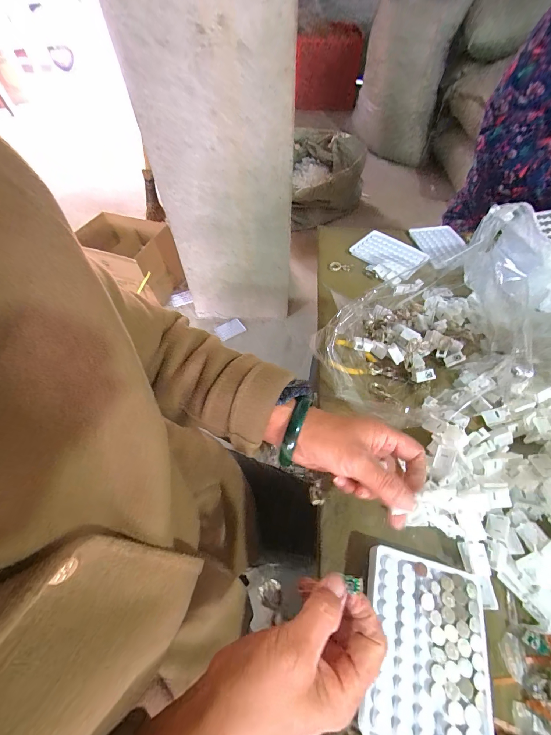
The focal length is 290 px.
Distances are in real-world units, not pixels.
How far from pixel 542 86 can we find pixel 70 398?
0.95 meters

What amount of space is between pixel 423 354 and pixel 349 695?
1.218ft

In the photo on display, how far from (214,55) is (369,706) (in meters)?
1.04

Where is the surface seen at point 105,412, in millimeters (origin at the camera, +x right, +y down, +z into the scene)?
(-109, 29, 186)

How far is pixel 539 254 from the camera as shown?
383 millimetres

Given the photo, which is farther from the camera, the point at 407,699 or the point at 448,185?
the point at 448,185

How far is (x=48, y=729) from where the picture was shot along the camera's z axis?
131mm

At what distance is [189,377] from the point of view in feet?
0.97

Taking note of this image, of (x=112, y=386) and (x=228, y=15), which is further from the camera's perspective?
(x=228, y=15)

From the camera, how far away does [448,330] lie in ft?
1.48

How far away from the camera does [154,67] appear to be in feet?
2.17

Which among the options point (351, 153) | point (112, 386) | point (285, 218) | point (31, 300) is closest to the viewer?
point (31, 300)

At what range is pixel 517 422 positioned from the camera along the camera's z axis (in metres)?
0.36

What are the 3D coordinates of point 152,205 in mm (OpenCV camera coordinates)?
(-600, -793, 1427)

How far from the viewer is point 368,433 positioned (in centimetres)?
26.1

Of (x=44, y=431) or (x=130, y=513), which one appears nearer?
(x=44, y=431)

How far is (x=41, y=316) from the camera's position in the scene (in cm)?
15.7

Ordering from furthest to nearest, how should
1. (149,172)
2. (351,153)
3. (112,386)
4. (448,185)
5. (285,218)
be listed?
(448,185) → (351,153) → (149,172) → (285,218) → (112,386)

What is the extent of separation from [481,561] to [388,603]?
104 millimetres

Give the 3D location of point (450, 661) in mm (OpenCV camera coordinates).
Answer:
(142, 239, 236)

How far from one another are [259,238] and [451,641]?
1.09 m

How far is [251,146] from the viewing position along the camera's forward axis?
79.1cm

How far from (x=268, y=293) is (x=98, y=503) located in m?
1.18
